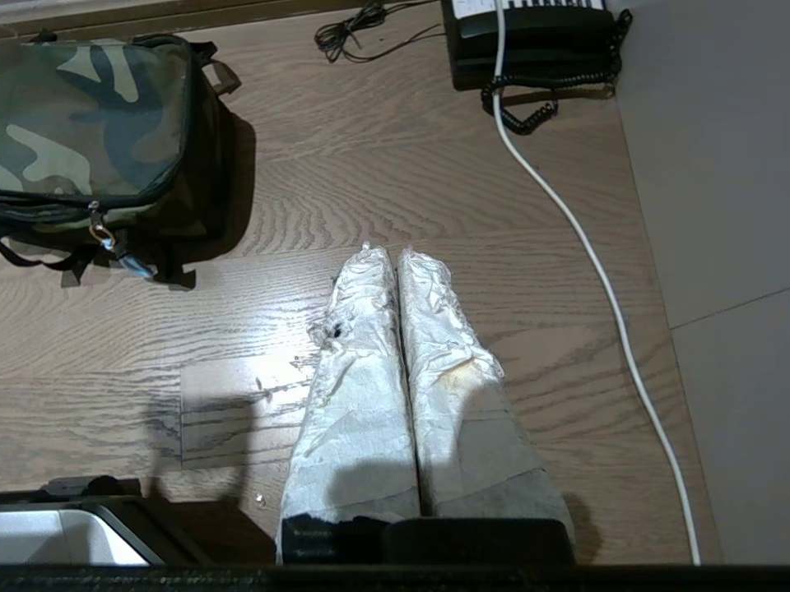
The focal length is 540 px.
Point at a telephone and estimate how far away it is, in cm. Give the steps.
Position in the image: (566, 34)
Edge pixels: (451, 67), (620, 67)
Span in the image = 620 − 451 = 169 px
Actual span ≈ 21.4 cm
Distance from the camera = focal length × actual span / span in the image = 540 × 21.4 / 169 = 68.4 cm
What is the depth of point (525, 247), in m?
0.669
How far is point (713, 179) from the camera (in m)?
0.527
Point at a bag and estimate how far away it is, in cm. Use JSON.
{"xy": [69, 138], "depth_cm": 55.6}
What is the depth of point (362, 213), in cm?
69.7
